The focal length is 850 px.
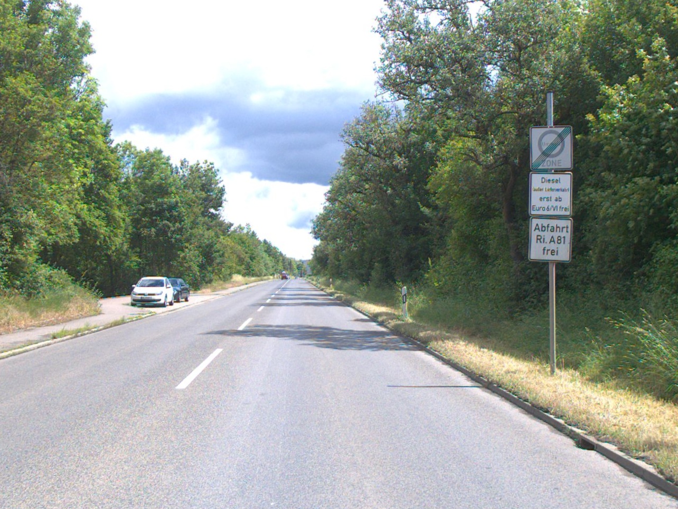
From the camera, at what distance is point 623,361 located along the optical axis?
12.9 metres

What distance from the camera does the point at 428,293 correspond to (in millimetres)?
36601

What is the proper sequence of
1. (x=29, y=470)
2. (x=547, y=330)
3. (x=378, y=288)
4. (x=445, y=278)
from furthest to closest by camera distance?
(x=378, y=288) > (x=445, y=278) > (x=547, y=330) > (x=29, y=470)

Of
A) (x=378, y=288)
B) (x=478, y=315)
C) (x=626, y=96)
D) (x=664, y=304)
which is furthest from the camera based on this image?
(x=378, y=288)

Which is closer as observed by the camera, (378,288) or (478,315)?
(478,315)

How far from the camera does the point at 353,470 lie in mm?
6685

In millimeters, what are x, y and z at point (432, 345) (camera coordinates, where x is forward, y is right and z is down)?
(17651, 1928, 1802)

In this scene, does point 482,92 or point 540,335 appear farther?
point 482,92

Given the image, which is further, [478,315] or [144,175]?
[144,175]

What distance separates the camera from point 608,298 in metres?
18.4

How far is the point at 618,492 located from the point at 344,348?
11.7 m

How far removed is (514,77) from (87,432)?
48.9 ft

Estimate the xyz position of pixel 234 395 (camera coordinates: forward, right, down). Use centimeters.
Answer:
(1059, -130, 167)

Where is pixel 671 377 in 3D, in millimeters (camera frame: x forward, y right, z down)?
(10923, 4238, 1487)

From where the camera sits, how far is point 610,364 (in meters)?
13.2

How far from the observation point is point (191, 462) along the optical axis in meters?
6.91

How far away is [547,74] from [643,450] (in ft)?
41.8

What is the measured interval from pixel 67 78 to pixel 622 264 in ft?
73.9

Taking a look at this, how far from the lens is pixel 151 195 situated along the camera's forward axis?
74316mm

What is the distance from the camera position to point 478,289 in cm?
2978

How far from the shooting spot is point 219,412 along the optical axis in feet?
30.4

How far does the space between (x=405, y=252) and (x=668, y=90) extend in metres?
27.0

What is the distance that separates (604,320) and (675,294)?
3.52 meters
